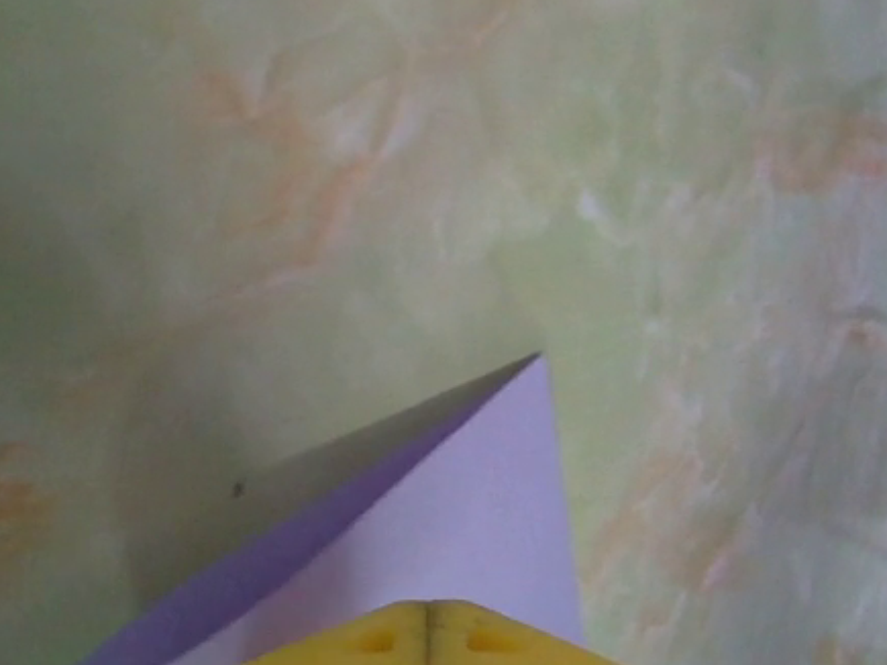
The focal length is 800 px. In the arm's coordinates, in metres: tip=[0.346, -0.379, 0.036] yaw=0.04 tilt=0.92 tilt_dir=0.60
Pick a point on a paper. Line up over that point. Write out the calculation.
Paper: at (457, 515)
Going straight down, the gripper lands at: (325, 555)
Offset right in the image ≈ 0.027 m
Offset up in the image ≈ 0.000 m
Image right, in the arm's axes = (cos(yaw), sin(yaw)) = (cos(0.04), sin(0.04)) = (0.999, 0.040)
Image up, in the arm's axes = (-sin(yaw), cos(yaw)) = (-0.040, 0.999)
Move = offset right · image right + offset up · image up = 0.027 · (0.999, 0.040) + 0.000 · (-0.040, 0.999) = (0.027, 0.001) m
Goal = tip + move = (0.346, -0.379) + (0.027, 0.001) = (0.373, -0.378) m
Length of the move = √(0.027² + 0.001²) = 0.027 m
Lined up before the move (within 0.02 m)? 0.027 ≥ 0.02, so no
